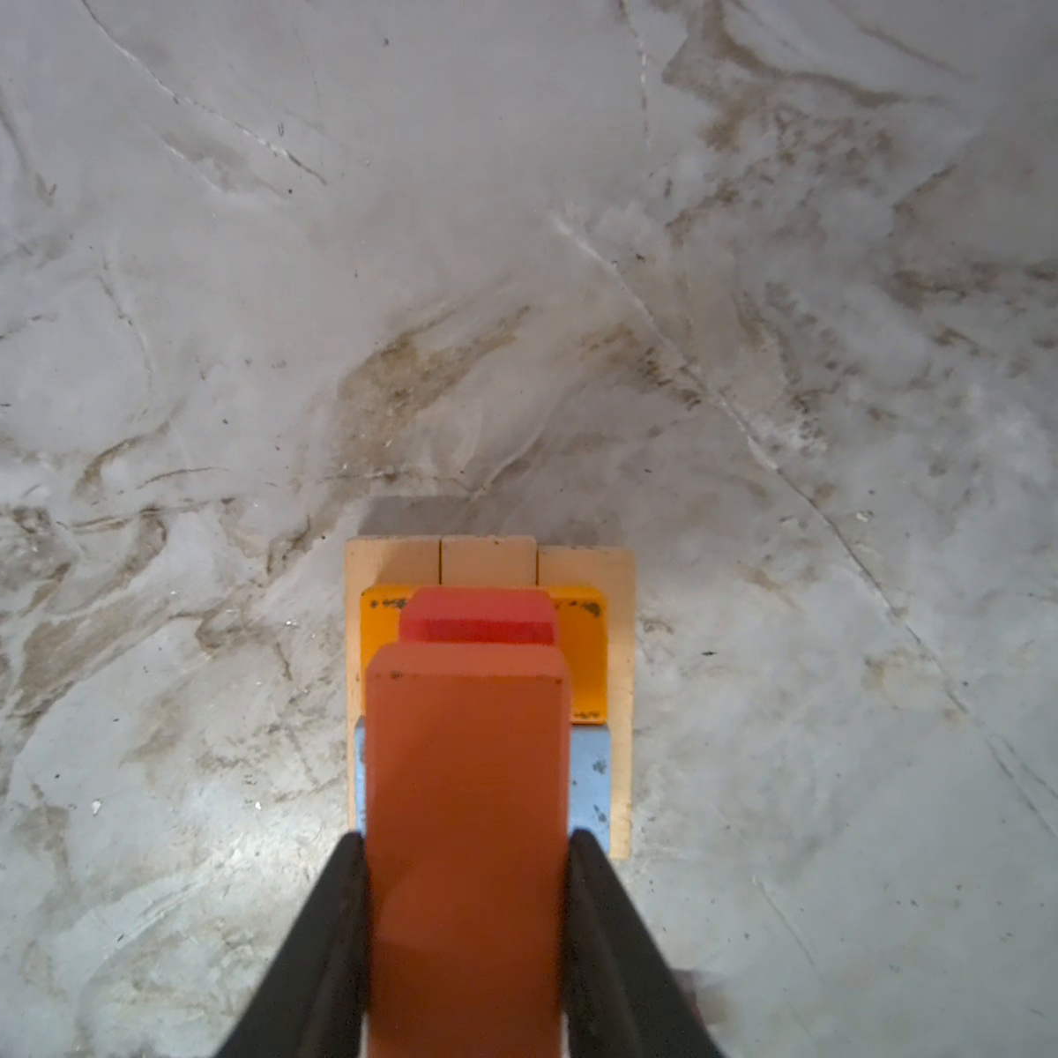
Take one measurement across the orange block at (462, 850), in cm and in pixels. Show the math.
Physical size ≈ 2.8 cm
Edge pixels: (366, 849), (566, 852)
Apparent size = √((566 − 366)² + (852 − 849)²) = 200 px
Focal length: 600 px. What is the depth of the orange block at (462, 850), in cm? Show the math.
Distance from the camera = focal length × physical size / apparent size = 600 × 2.8 / 200 = 8.4 cm
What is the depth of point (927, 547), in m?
0.160
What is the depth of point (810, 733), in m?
0.164
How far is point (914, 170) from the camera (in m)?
0.155
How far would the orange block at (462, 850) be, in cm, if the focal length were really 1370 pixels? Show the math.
Distance from the camera = focal length × physical size / apparent size = 1370 × 2.8 / 200 = 19.2 cm
